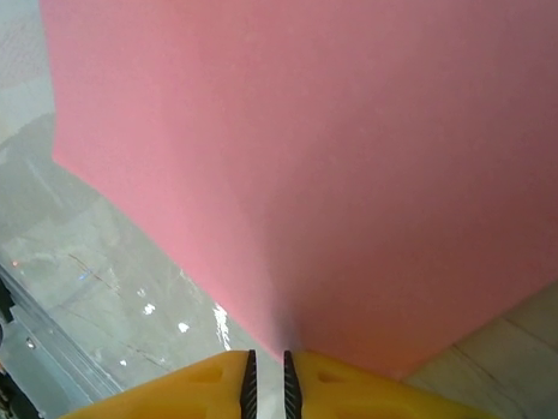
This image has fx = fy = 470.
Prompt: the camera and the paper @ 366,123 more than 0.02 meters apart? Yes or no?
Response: Yes

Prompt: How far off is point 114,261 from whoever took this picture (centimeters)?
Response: ~13.9 centimeters

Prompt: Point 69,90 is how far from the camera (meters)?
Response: ~0.101 meters

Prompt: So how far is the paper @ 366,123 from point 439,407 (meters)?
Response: ~0.042 meters

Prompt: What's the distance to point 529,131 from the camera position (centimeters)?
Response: ~4.3 centimeters

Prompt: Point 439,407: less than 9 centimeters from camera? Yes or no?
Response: Yes

